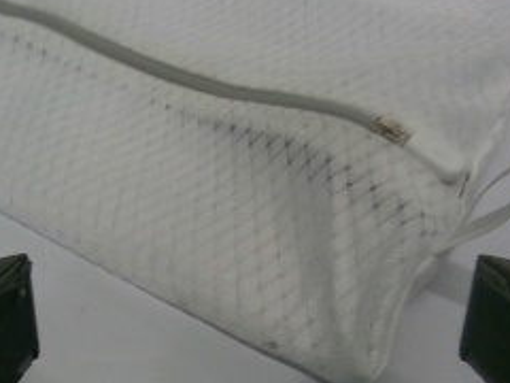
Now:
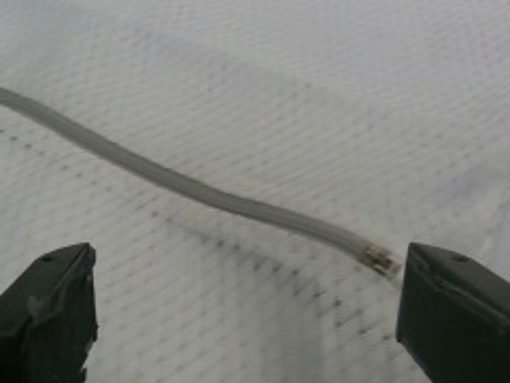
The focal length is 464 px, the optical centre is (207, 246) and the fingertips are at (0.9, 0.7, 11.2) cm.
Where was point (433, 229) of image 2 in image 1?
[444, 108]
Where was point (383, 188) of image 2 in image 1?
[394, 72]
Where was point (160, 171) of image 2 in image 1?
[172, 71]
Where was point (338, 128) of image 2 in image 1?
[350, 28]
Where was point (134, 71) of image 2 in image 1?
out of view
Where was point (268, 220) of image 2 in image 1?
[280, 103]
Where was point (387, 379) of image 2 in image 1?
[398, 224]
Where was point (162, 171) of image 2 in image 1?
[174, 71]
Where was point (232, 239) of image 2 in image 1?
[244, 122]
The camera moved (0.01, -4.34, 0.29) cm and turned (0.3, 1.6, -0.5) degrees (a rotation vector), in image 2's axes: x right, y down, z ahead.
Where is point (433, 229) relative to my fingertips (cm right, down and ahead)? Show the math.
Match in image 1: (444, 108)
Lens distortion: small
Without the rotation = (444, 108) rotated by (-0.3, -1.6, 0.5) degrees = (429, 114)
Shift in y = 114 - 229 = -115 px
Pixels from centre = 114 - 246 = -132 px
Depth = (focal length × move down - pixels from centre × move ahead) / shift = (464 × (-4.34) - (-132) × 0.29) / (-115) = (-2013.76 - (-38.28)) / (-115) = -1975.48 / (-115) = 17.2 cm
Right of the camera = (x - centre x) × depth / focal length = (433 - 207) × 17.2 / 464 = 8.4 cm
Down from the camera = (y - centre y) × depth / focal length = (229 - 246) × 17.2 / 464 = -0.6 cm
From the fingertips = (right, down, depth) - fingertips = (8.4, -0.6, 17.2) - (0.9, 0.7, 11.2) = (7.5, -1.3, 6.0) cm
Between the fingers? no
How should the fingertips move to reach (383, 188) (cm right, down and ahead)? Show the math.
Match in image 1: (394, 72)
Lens distortion: small
Without the rotation = (394, 72) rotated by (-0.3, -1.6, 0.5) degrees = (380, 78)
Shift in y = 78 - 188 = -110 px
Pixels from centre = 78 - 246 = -168 px
Depth = (focal length × move down - pixels from centre × move ahead) / shift = (464 × (-4.34) - (-168) × 0.29) / (-110) = (-2013.76 - (-48.72)) / (-110) = -1965.04 / (-110) = 17.9 cm
Right of the camera = (x - centre x) × depth / focal length = (383 - 207) × 17.9 / 464 = 6.8 cm
Down from the camera = (y - centre y) × depth / focal length = (188 - 246) × 17.9 / 464 = -2.2 cm
From the fingertips = (right, down, depth) - fingertips = (6.8, -2.2, 17.9) - (0.9, 0.7, 11.2) = (5.9, -2.9, 6.7) cm
Between the fingers? no
